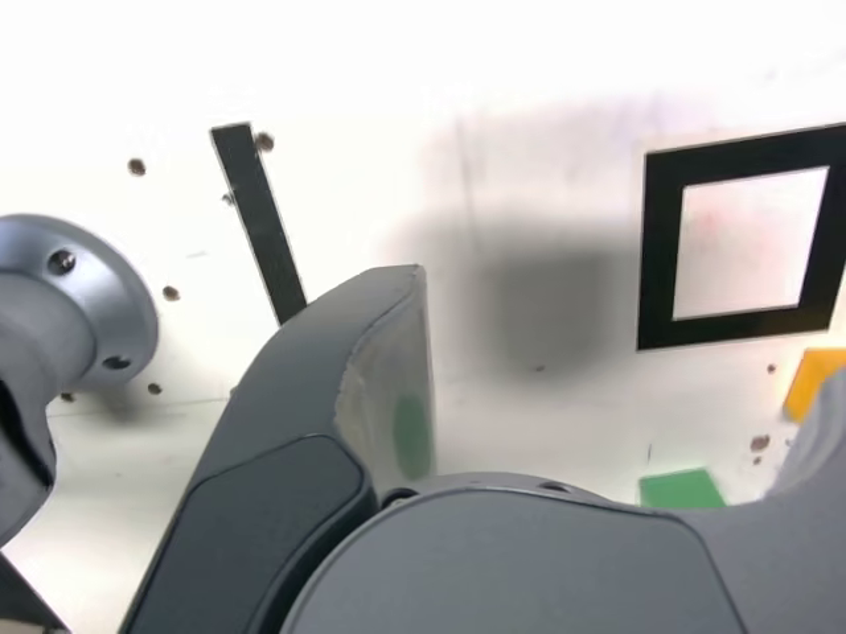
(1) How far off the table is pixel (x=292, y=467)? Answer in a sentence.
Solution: It's 18.7 centimeters up.
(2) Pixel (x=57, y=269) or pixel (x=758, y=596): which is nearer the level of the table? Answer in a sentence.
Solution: It's pixel (x=57, y=269).
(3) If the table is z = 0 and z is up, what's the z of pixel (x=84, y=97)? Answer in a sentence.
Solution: Its height is 0.0 centimeters.
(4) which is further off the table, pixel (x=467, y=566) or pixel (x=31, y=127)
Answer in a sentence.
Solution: Pixel (x=467, y=566) is higher.
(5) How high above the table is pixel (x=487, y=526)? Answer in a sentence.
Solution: Its height is 19.9 centimeters.
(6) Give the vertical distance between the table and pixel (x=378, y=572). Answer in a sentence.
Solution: Its height is 20.4 centimeters.
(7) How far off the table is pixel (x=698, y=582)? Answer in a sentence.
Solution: It's 20.6 centimeters up.
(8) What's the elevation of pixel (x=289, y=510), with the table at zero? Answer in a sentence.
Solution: It's 19.4 centimeters up.
